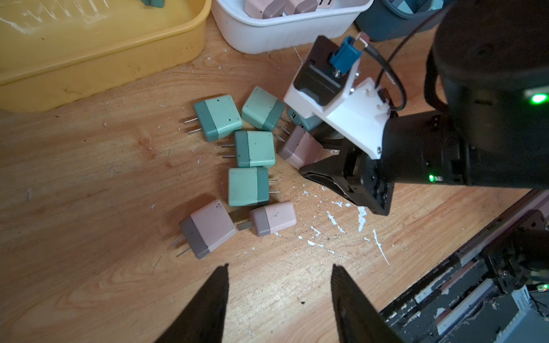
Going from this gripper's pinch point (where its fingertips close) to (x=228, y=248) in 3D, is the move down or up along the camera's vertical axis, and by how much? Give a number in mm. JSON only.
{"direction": "down", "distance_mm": 38}

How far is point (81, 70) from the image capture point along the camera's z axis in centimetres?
17.2

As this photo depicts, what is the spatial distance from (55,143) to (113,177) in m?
0.06

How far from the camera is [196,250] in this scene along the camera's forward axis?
0.618 ft

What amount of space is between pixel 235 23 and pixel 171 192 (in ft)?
0.65

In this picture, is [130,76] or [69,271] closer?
[69,271]

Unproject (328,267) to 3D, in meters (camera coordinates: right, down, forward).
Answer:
(0.066, 0.122, 0.248)

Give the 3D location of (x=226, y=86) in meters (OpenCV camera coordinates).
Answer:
(-0.069, -0.101, 0.260)

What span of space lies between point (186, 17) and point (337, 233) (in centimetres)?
34.3

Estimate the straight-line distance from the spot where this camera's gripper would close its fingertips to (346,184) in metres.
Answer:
0.11

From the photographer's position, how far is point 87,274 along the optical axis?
0.18m

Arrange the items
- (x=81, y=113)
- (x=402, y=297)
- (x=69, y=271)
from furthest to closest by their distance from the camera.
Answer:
(x=402, y=297) → (x=81, y=113) → (x=69, y=271)

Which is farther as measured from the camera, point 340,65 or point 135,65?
point 135,65

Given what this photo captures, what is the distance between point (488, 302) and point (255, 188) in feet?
1.37

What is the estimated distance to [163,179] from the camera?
21.6 centimetres

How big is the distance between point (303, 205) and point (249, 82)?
0.580 feet

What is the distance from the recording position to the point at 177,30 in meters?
0.19

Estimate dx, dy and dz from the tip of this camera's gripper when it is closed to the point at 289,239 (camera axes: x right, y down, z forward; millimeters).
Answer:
(15, 36, 146)

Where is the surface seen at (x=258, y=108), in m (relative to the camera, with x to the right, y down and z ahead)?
(-0.024, -0.066, 0.238)

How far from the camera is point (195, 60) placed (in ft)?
0.84

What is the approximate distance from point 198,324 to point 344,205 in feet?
0.80

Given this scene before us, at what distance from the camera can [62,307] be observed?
172 mm

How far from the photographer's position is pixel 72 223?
0.609 ft

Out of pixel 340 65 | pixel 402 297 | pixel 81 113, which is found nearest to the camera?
pixel 340 65

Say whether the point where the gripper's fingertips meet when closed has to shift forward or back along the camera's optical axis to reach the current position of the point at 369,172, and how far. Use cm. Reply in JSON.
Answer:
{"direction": "forward", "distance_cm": 7.4}

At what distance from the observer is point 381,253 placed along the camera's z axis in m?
0.27
